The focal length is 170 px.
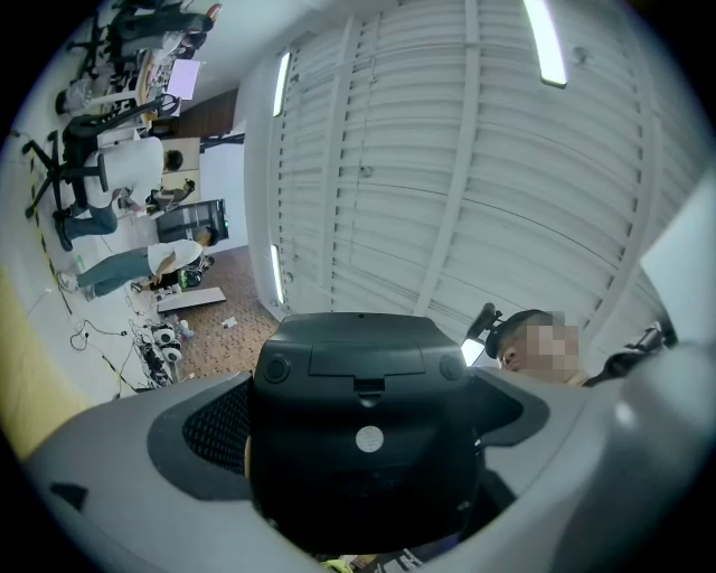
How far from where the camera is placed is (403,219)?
165.1cm

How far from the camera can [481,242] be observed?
1301 mm

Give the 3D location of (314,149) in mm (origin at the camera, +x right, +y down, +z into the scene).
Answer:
(-675, -1978, 1943)

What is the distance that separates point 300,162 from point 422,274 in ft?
8.054

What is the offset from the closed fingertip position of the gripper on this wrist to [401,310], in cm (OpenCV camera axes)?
(46.5, 20.9, 194.2)

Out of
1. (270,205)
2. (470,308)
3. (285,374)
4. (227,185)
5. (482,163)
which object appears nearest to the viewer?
(285,374)

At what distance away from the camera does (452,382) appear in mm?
103

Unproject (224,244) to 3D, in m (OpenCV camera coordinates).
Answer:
(-6.221, -2.019, 6.245)

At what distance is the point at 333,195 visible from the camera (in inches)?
77.73

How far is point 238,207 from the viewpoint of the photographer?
6018 mm

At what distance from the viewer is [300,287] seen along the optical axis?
3236 mm

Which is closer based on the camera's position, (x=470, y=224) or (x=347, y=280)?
(x=470, y=224)

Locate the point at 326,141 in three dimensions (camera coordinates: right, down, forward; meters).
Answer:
(-0.430, -1.737, 1.592)

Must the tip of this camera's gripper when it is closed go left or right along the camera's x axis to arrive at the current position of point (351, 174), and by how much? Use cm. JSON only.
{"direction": "left", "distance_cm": 13.8}

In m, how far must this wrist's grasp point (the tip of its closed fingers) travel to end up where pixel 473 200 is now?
1.667

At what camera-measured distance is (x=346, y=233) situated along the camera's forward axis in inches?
84.08

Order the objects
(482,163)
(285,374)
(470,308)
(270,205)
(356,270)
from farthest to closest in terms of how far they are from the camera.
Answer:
(270,205) → (356,270) → (470,308) → (482,163) → (285,374)

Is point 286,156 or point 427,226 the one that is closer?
point 427,226

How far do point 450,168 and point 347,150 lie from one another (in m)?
1.226

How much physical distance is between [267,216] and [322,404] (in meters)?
3.618

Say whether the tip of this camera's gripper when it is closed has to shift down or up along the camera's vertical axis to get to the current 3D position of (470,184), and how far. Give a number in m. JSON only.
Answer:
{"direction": "up", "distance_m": 0.961}

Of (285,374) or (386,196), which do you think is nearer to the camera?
(285,374)

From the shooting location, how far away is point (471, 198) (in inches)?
47.85

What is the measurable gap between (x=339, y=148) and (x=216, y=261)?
21.930 feet

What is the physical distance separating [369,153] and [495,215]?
141.7 centimetres

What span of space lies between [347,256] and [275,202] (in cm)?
191.5

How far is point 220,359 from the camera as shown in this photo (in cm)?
237.9
